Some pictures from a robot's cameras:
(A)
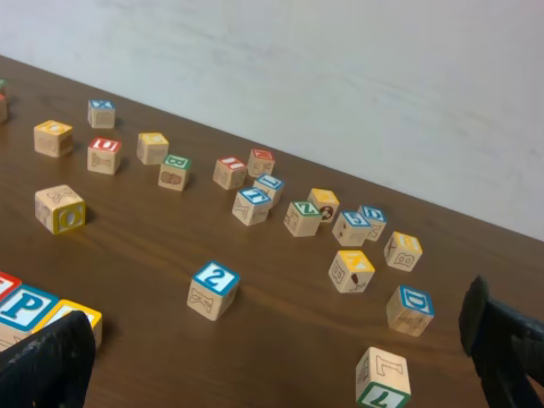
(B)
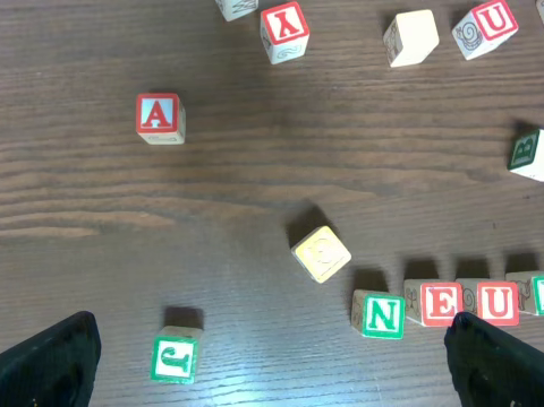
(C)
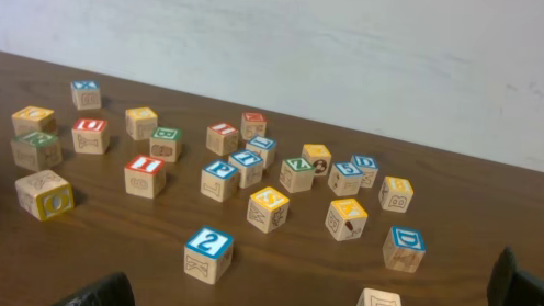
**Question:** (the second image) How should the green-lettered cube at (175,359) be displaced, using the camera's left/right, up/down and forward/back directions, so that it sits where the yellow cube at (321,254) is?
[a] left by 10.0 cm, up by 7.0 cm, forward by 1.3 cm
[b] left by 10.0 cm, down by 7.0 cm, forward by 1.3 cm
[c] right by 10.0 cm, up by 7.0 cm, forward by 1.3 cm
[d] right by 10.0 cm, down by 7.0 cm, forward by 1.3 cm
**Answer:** c

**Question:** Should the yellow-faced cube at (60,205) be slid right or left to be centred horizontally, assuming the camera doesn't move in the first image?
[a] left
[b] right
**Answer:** b

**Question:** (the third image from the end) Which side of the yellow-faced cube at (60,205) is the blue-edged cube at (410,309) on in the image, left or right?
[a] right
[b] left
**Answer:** a

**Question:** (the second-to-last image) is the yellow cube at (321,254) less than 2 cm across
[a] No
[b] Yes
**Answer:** a

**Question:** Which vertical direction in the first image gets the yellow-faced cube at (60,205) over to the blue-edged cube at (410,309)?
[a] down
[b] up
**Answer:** a

